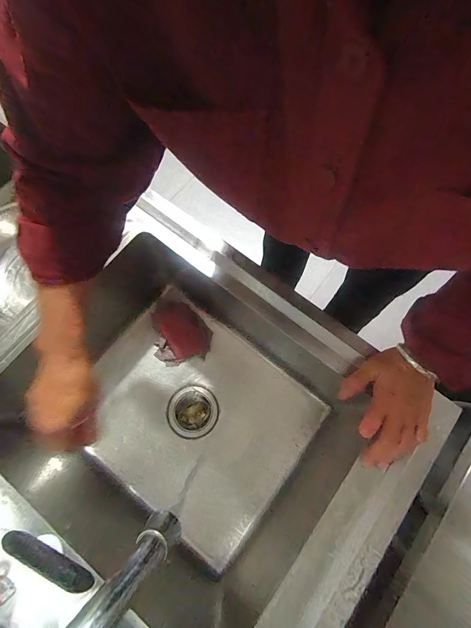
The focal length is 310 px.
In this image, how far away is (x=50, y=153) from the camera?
0.882ft

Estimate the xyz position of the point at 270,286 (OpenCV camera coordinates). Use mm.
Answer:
(60, -47, 527)

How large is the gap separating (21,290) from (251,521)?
0.751 metres

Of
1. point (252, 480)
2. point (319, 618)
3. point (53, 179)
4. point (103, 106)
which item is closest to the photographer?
point (103, 106)

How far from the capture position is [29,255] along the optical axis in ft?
1.067

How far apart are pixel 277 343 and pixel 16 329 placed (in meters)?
0.516

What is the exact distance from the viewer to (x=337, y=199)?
21.6cm

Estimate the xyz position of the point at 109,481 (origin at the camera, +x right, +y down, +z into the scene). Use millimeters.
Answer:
(-260, 346, 632)

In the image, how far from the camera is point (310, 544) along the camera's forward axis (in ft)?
1.346

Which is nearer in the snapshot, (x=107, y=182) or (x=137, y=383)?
(x=107, y=182)

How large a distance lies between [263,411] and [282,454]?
0.314 feet

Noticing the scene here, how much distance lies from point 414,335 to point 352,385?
0.106 meters

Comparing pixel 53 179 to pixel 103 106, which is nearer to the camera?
pixel 103 106

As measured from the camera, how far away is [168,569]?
0.579 m

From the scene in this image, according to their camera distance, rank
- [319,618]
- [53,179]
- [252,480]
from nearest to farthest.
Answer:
[53,179] → [319,618] → [252,480]

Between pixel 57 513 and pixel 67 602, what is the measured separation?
304 millimetres

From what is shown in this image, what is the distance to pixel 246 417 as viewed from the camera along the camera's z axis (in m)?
0.690

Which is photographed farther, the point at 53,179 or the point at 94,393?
the point at 94,393

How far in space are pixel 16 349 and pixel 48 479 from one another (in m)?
0.286

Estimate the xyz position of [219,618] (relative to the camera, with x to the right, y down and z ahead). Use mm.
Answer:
(-25, 472, 474)

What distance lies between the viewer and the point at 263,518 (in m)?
0.610

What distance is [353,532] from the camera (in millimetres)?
408

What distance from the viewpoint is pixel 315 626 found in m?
0.380
